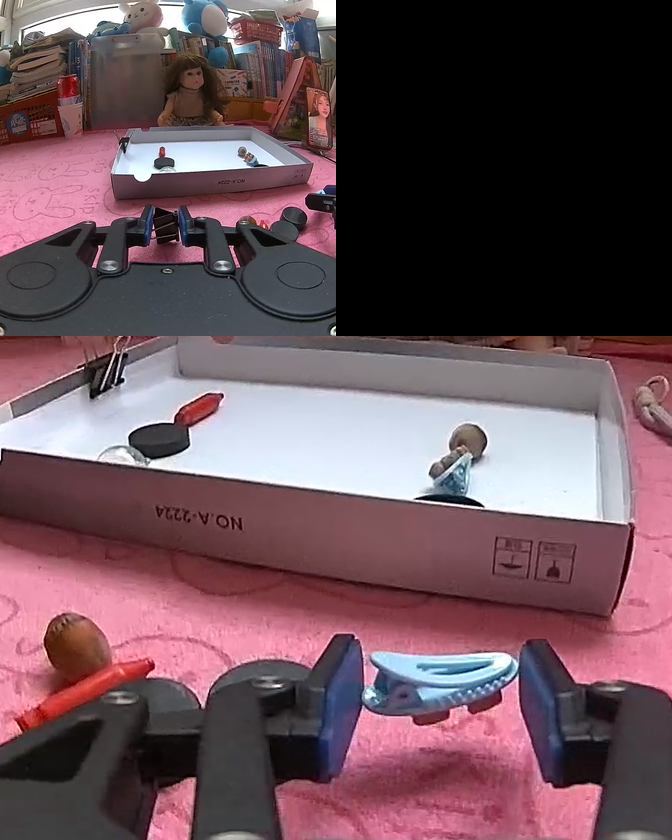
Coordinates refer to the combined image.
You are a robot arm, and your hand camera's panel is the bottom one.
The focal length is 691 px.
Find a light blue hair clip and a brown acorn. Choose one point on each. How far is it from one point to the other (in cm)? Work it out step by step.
Light blue hair clip: pixel (439, 680), depth ≈ 13.5 cm
Brown acorn: pixel (76, 638), depth ≈ 18.2 cm
Difference across the image ≈ 10.8 cm
Depth difference = 18.2 - 13.5 = 4.7 cm
Total distance = √(difference across the image² + depth difference²) = √(10.8² + 4.7²) = 11.8 cm
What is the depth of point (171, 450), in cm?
34.0
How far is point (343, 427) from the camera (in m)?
0.39
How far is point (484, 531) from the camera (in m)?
0.23
